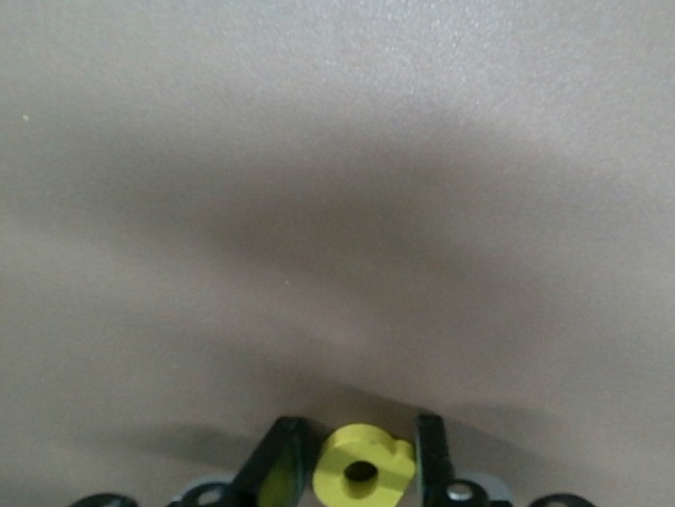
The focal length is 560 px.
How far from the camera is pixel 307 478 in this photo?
0.527 ft

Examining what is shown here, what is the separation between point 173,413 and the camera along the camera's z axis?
0.158 m

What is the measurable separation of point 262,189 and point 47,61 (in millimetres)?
57

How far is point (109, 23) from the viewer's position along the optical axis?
0.435 ft

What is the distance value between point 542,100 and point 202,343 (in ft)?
0.348

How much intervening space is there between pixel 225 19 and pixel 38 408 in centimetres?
11.4

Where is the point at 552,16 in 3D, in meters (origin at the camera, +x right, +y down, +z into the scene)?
(0.050, -0.056, 0.125)

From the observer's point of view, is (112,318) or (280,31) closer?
(280,31)

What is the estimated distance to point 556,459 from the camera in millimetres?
156

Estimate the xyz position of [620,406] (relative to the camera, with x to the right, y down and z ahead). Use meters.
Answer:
(0.078, 0.042, 0.150)

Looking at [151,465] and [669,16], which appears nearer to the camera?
[669,16]

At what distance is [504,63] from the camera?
0.423ft

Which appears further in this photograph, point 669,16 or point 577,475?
point 577,475

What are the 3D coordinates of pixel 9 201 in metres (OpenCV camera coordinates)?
(-0.080, -0.013, 0.145)

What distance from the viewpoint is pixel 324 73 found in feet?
0.434

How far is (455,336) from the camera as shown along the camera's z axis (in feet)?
0.484

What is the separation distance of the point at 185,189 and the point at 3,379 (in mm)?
73

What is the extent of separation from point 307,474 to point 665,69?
0.463ft

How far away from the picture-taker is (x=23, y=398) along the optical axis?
15.9 centimetres

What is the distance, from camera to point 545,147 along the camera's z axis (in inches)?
5.25

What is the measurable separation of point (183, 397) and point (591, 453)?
11.4cm
